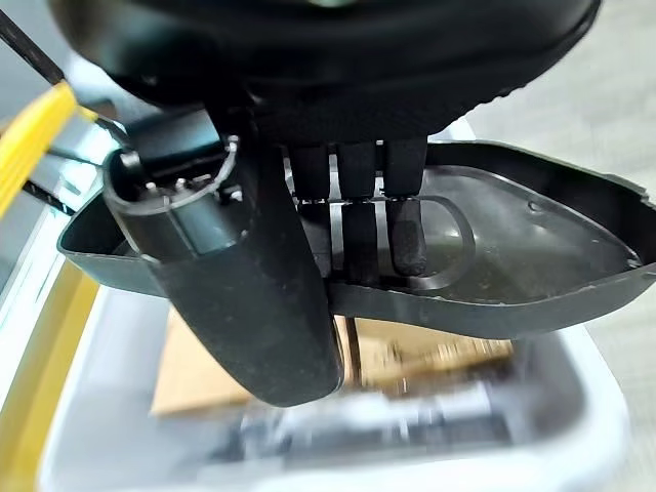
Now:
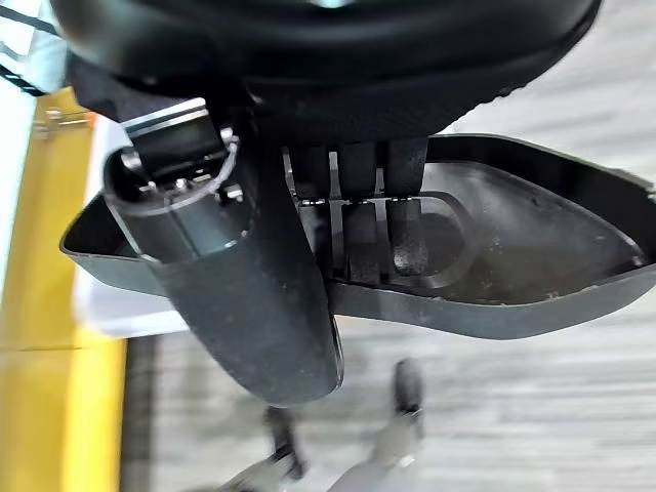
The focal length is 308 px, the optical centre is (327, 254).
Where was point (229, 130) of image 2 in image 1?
moved
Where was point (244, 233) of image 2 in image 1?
on the gripper
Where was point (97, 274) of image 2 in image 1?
moved
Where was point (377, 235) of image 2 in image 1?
moved
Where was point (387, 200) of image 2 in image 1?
moved
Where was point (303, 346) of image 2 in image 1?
on the gripper
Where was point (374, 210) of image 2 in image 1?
moved
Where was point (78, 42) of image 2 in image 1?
on the gripper
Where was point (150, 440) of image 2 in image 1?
out of view
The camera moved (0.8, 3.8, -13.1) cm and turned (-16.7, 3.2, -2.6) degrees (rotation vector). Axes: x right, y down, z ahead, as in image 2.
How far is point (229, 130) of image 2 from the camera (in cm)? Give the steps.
In image 1: it moved, so can't triangulate
Depth by eye ≈ 5.5 cm
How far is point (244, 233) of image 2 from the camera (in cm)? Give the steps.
In image 1: it moves with the camera, so can't triangulate
Depth by eye ≈ 5.6 cm
